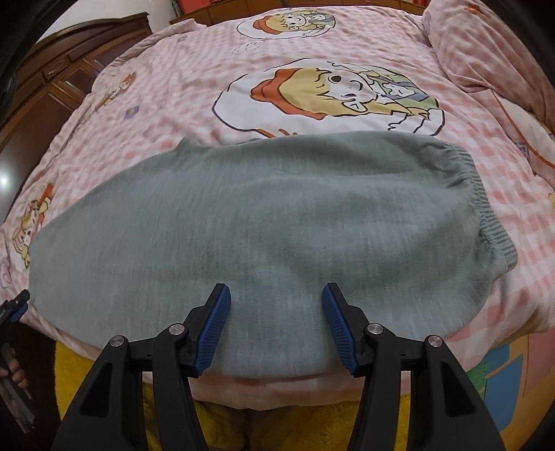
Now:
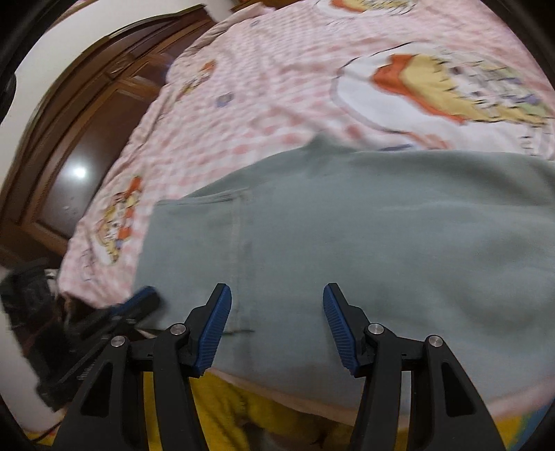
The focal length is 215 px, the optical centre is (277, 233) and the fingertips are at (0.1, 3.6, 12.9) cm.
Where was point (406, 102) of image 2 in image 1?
[274, 107]
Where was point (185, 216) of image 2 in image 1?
[73, 216]
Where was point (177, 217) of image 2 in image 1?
[66, 218]
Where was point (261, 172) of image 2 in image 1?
[138, 172]
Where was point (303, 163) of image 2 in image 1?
[171, 162]
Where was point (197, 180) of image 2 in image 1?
[94, 184]
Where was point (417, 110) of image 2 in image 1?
[282, 112]
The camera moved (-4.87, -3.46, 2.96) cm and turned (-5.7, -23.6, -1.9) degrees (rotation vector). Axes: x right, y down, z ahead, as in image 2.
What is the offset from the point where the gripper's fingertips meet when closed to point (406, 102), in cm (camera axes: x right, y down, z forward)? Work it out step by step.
Match in image 1: (274, 107)
Lens distortion: too large to triangulate
Estimated depth ≈ 16.3 cm
Right of the camera ≈ 13.5 cm
Down from the camera ≈ -13.8 cm
From the fingertips = (right, down, depth) − fingertips = (13.5, -13.8, 16.3) − (0.1, 3.6, 12.9) = (13.4, -17.4, 3.4) cm
Between the fingers? no
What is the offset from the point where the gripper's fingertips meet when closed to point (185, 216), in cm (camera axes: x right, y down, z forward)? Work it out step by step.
Match in image 1: (73, 216)
Lens distortion: too large to triangulate
Estimated depth ≈ 22.5 cm
Right of the camera ≈ -10.4 cm
Down from the camera ≈ -2.0 cm
From the fingertips = (right, down, depth) − fingertips = (-10.4, -2.0, 22.5) − (0.1, 3.6, 12.9) = (-10.5, -5.6, 9.6) cm
Between the fingers? no
